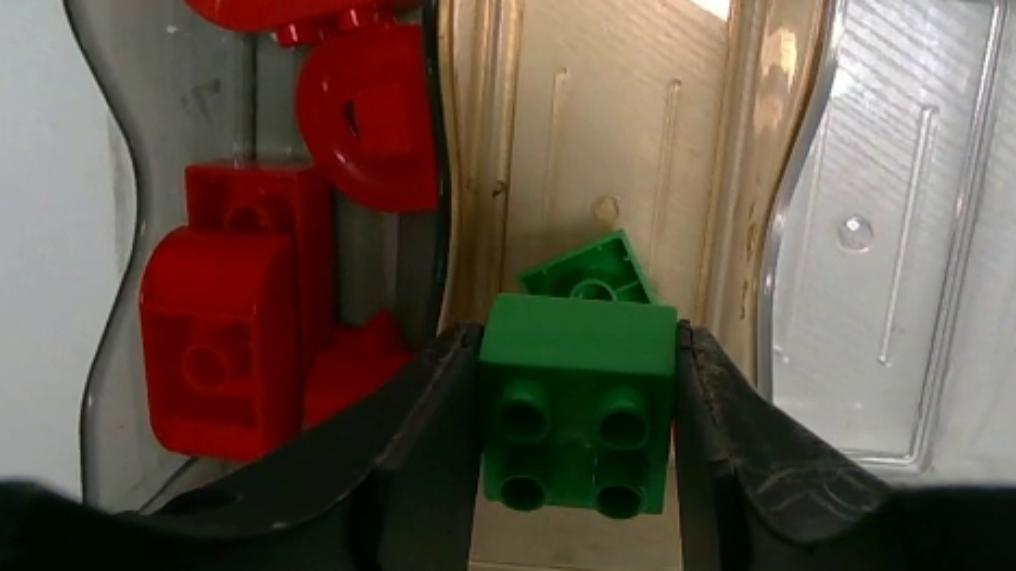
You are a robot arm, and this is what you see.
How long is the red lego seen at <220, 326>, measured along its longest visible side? 58 mm
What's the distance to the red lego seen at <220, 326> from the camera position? 207 mm
